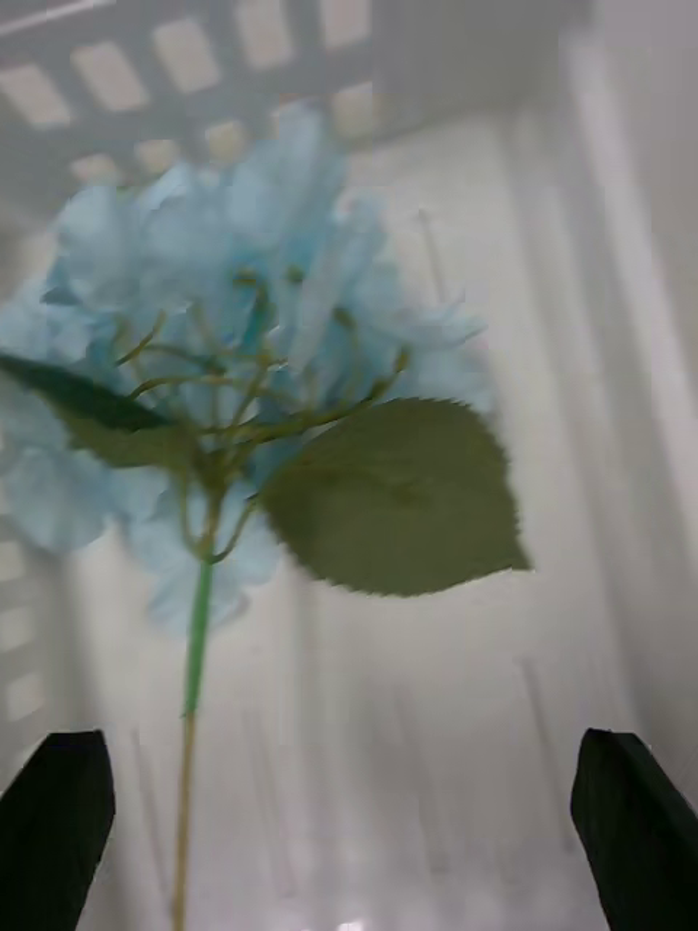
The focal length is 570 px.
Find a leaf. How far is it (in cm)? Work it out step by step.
Pixel: (410, 496)
Edges: (277, 530), (504, 473)
Size in pixels = sqrt((504 - 277)^2 + (530 - 473)^2) = 234 px
Actual size ≈ 9.4 cm
Distance = focal length * actual size / size in pixels = 570 * 9.4 / 234 = 22.9 cm
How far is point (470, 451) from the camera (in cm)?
22.6
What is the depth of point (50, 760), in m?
0.095
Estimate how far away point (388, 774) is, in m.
0.225
